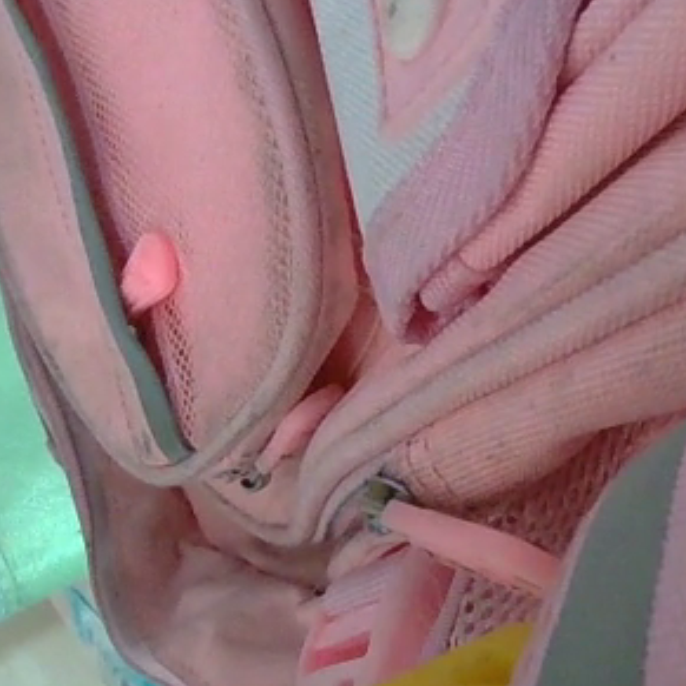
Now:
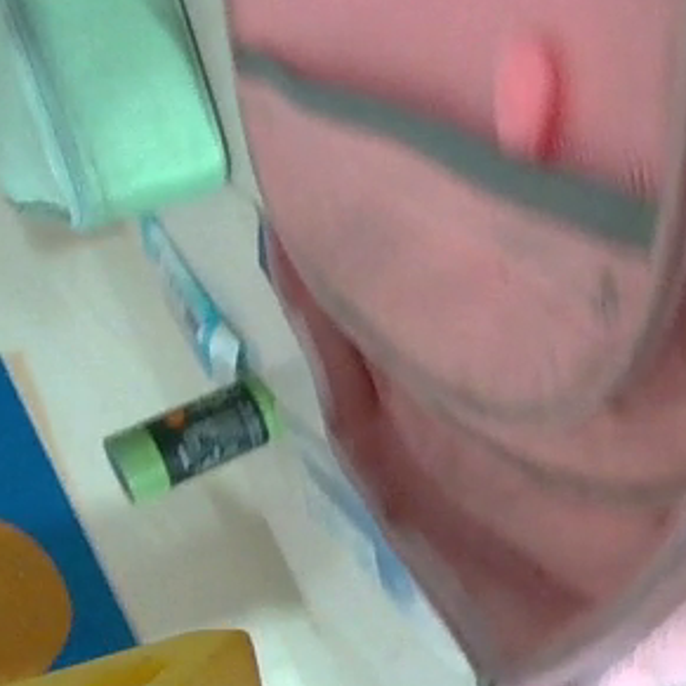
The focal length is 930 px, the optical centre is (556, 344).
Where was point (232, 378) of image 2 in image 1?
out of view
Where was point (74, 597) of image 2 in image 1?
out of view
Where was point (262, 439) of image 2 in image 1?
out of view
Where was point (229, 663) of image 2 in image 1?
on the gripper
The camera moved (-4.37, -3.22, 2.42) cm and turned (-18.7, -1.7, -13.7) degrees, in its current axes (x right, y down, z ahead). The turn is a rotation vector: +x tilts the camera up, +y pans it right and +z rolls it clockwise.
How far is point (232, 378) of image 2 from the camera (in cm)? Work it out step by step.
Same point in image 1: out of view, so can't triangulate
Estimated depth ≈ 66.1 cm
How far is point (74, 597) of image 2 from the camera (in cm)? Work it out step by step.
Same point in image 1: out of view, so can't triangulate
Estimated depth ≈ 77.3 cm
